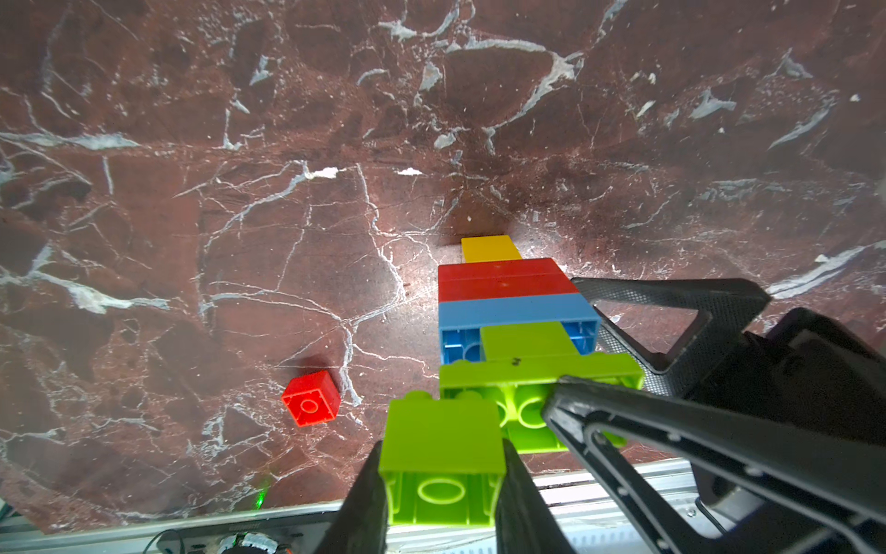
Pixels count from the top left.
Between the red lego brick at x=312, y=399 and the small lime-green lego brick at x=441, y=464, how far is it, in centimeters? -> 19.6 centimeters
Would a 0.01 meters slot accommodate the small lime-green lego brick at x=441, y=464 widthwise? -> nope
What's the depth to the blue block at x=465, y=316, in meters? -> 0.128 meters
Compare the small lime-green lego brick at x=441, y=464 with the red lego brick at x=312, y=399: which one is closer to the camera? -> the small lime-green lego brick
